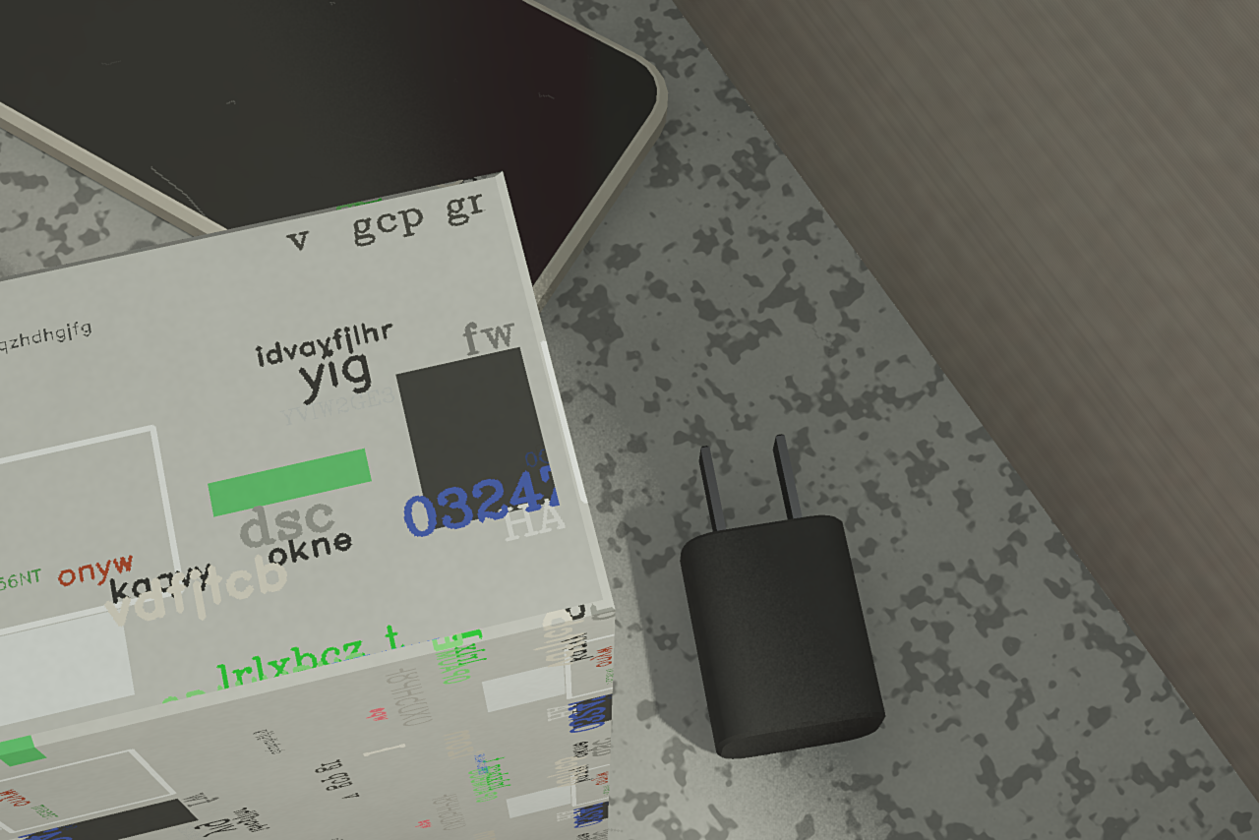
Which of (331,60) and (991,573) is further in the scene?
(331,60)

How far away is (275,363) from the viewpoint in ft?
0.544

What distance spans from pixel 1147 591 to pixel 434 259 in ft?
0.610

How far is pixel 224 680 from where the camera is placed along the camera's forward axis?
0.156 metres

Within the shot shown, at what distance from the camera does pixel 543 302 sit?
35.1 cm

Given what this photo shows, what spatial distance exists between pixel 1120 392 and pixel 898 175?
56 mm

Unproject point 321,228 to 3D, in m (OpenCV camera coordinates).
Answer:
(-0.026, -0.016, 0.170)

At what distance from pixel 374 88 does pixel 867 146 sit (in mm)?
92

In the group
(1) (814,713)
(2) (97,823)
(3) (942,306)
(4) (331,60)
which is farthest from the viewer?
(4) (331,60)

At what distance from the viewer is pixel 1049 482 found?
334mm

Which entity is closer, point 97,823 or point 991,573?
point 97,823

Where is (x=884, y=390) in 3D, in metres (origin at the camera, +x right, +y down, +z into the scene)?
(0.044, -0.005, 0.350)

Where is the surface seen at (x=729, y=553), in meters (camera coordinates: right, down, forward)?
(0.016, 0.021, 0.320)

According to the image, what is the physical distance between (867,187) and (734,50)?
0.137 feet

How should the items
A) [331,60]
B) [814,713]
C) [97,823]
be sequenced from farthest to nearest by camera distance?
[331,60] → [814,713] → [97,823]

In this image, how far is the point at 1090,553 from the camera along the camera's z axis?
33.4 centimetres

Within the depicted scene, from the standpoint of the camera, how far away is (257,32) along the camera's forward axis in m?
0.365

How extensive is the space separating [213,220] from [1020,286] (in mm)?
140

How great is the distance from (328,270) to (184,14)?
0.214m

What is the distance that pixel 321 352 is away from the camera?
166 mm

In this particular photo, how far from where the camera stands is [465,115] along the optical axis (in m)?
0.360

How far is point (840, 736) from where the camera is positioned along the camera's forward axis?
322mm

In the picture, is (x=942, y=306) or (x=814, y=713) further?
(x=942, y=306)
